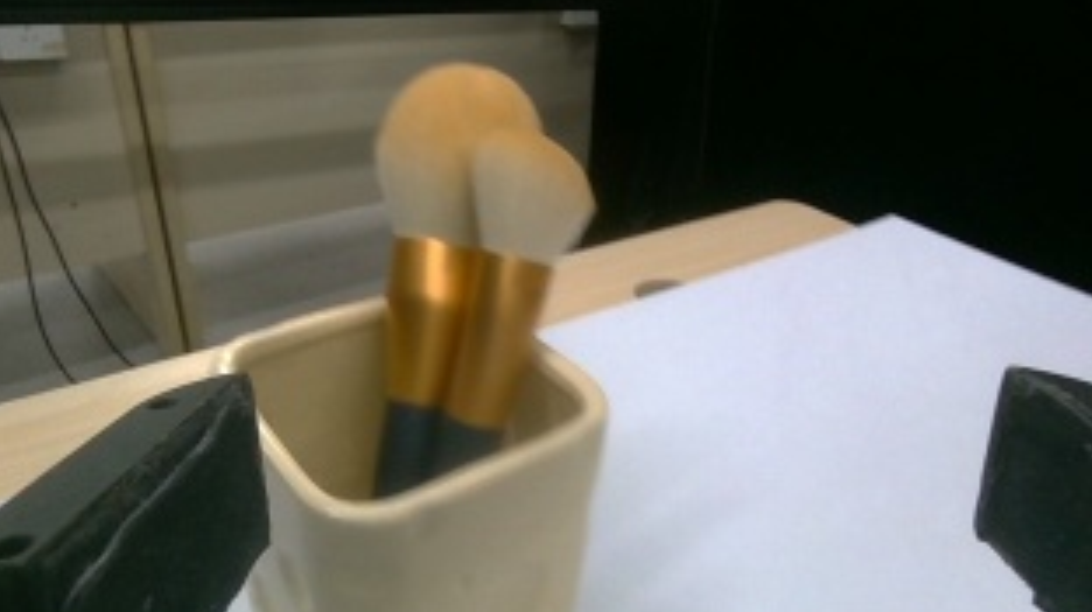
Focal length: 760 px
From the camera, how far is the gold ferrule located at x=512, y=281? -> 7.7 in
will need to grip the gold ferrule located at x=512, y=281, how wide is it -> 0.7 in
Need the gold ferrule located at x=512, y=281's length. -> 1.8 in
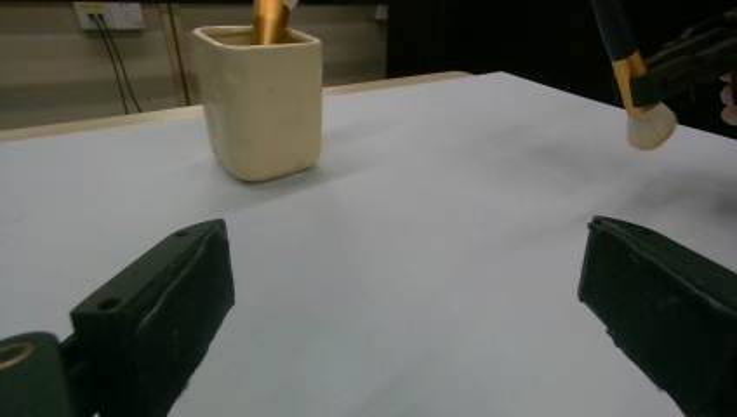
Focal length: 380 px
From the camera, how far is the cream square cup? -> 10.4 in
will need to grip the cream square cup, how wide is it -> 3.6 in
